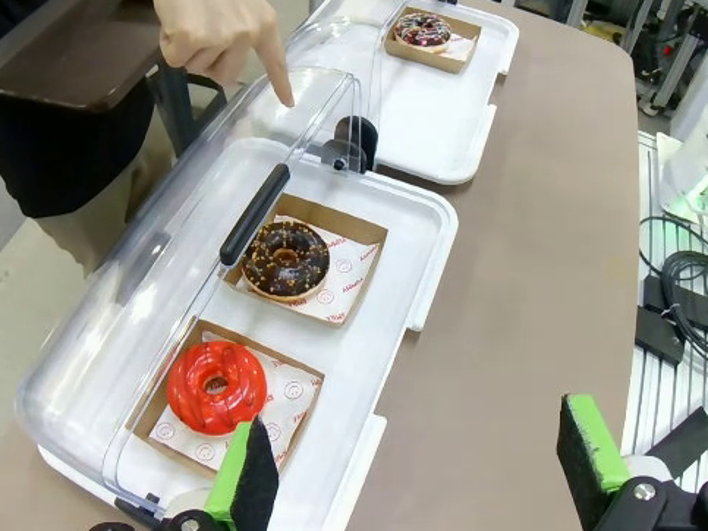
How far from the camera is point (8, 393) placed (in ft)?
4.21

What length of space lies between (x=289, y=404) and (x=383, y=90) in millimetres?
483

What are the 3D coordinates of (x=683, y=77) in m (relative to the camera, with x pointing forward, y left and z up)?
(2.206, -1.659, 0.953)

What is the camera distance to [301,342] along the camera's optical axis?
1.727ft

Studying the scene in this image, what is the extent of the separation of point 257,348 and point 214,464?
117 mm

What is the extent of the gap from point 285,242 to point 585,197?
1.349ft

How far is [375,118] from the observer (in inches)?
28.20

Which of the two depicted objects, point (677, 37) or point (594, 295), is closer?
point (594, 295)

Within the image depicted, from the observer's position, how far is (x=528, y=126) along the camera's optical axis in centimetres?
74.7

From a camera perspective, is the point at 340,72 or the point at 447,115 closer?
the point at 340,72

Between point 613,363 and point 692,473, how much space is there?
267mm

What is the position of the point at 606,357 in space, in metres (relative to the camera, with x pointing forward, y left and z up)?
(0.546, -0.283, -0.103)

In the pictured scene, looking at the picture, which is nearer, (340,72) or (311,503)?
(311,503)

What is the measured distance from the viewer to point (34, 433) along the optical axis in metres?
0.31

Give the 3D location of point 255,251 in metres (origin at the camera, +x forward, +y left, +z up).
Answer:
(0.550, 0.103, 0.015)

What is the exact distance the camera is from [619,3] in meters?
2.35

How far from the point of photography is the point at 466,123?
2.385ft

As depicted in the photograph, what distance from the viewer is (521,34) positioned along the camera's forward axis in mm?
901

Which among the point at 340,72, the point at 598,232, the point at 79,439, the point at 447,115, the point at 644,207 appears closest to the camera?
the point at 79,439

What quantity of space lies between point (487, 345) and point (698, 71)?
2.24 m

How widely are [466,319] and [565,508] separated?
0.739ft

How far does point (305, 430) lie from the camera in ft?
1.56

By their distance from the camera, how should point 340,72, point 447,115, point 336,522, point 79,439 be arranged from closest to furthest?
point 79,439
point 336,522
point 340,72
point 447,115
